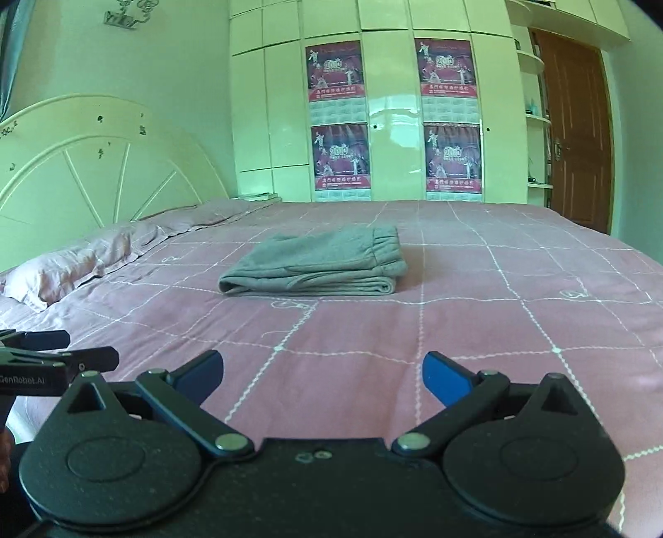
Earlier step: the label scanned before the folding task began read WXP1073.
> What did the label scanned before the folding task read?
The scanned label read WXP1073.
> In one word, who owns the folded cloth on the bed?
Unknown; the photo can't tell.
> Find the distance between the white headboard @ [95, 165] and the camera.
0.94 meters
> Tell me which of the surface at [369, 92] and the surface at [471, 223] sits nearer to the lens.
The surface at [471, 223]
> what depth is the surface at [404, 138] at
1.77 meters
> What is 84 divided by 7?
84 divided by 7 is 12.
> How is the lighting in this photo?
The room is brightly lit, with a slight greenish tint on the walls and cupboards.
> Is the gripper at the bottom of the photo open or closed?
It is open.
